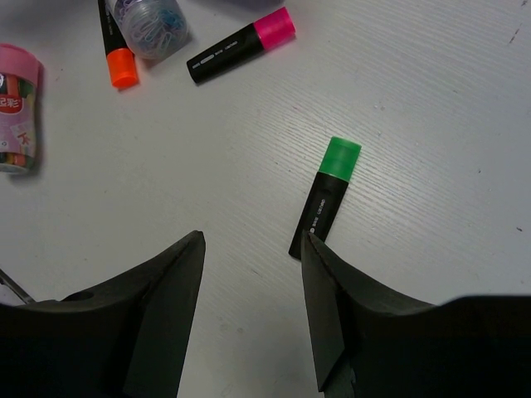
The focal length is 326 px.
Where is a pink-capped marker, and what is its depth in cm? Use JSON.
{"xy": [242, 45], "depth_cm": 29.1}
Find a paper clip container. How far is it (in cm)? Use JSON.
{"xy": [150, 25], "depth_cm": 28.2}
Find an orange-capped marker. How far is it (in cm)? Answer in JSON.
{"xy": [113, 42], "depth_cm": 32.3}
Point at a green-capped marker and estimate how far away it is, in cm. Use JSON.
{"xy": [325, 198], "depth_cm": 26.2}
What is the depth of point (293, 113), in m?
0.290
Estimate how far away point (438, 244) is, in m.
0.253
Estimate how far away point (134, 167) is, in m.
0.320
